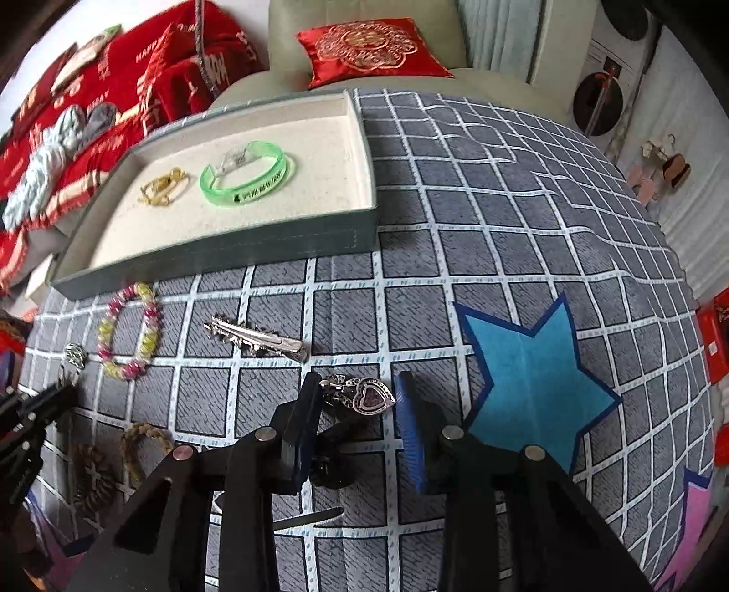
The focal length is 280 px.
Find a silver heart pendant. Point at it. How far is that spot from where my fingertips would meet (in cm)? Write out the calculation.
Where the fingertips would meet: at (359, 388), depth ≈ 12.9 cm
Silver heart pendant: at (373, 397), depth ≈ 12.6 cm
Ahead = object depth - fingertip depth = 12.6 - 12.9 = -0.3 cm
Right of the fingertips ≈ 0.7 cm
Down from the fingertips ≈ 0.4 cm
Total distance = √(ahead² + right² + down²) = √((-0.3)² + 0.7² + 0.4²) = 0.9 cm
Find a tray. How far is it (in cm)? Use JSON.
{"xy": [122, 241], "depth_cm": 18.4}
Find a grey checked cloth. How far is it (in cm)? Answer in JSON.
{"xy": [502, 212], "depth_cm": 18.2}
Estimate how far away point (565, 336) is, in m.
0.14
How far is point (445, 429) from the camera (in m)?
0.07
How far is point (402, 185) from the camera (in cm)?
19.5
